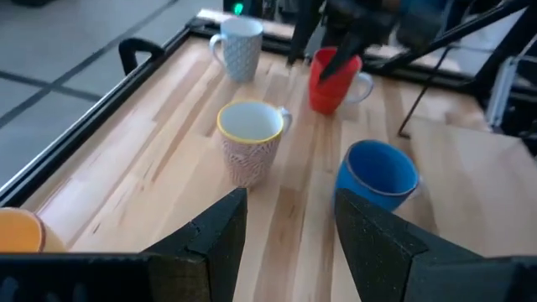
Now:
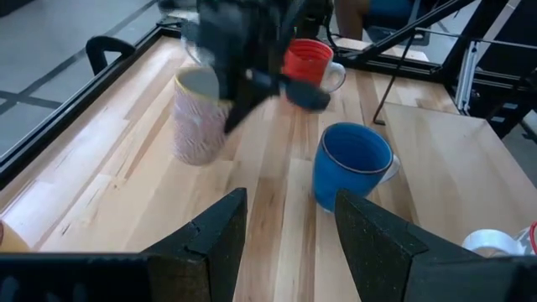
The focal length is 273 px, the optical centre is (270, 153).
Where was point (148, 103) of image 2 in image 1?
[175, 106]
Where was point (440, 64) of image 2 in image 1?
[473, 76]
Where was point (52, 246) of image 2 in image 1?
[83, 245]
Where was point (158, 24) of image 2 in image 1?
[186, 26]
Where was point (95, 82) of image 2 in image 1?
[126, 83]
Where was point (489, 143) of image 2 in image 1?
[522, 165]
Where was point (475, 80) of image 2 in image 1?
[510, 95]
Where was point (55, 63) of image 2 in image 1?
[87, 54]
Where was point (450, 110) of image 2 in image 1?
[480, 126]
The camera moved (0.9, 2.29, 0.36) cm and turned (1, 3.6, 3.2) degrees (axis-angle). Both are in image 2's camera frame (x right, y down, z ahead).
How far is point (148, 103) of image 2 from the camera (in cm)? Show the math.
Match in image 1: (175, 106)
Lens distortion: small
Corrected for the turn = (175, 106) rotated by (-1, -3.6, -3.2) degrees = (153, 116)
Shift in y = 116 - 103 = 13 px
Pixels from centre = 116 - 153 = -37 px
Depth = (focal length * move down - pixels from centre * move ahead) / shift = (273 * 2.29 - (-37) * 0.36) / 13 = (625.17 - (-13.32)) / 13 = 638.49 / 13 = 49.1 cm
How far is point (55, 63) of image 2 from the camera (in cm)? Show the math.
Match in image 1: (87, 54)
Lens distortion: small
Corrected for the turn = (87, 54) rotated by (-1, -3.6, -3.2) degrees = (57, 66)
Shift in y = 66 - 63 = 3 px, too small to triangulate
Depth by eye: about 205.1 cm
